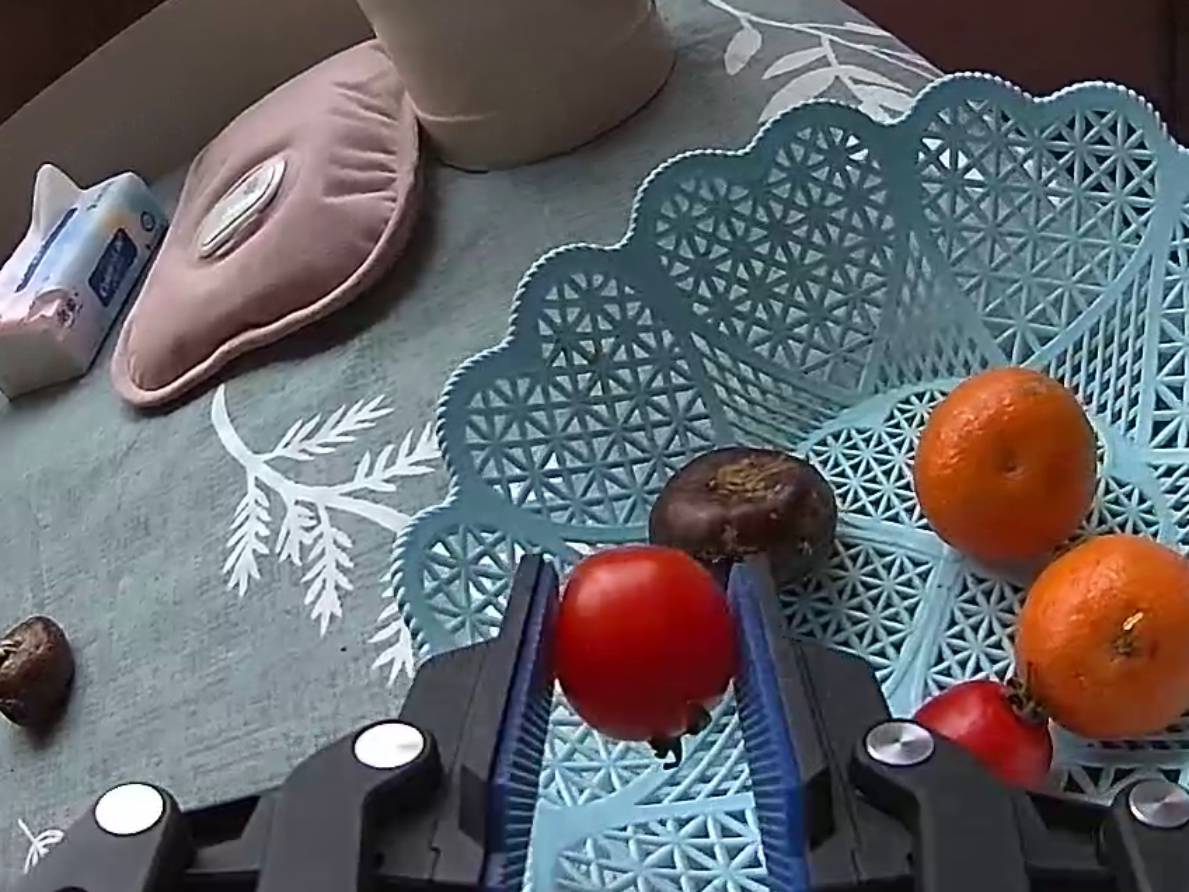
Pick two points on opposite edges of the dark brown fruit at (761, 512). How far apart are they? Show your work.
Real span ≈ 3.9 cm
Opposite edges: (656, 498), (836, 523)
Apparent span = sqrt((836 - 656)^2 + (523 - 498)^2) = 182 px
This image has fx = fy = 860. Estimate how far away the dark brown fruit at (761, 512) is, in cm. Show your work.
Depth = focal length * real span / apparent span = 860 * 3.9 / 182 = 18.4 cm
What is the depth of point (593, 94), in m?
0.353
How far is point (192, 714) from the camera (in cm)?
22.3
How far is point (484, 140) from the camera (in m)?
0.361
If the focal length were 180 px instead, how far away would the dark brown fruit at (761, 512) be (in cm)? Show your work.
Depth = focal length * real span / apparent span = 180 * 3.9 / 182 = 3.9 cm
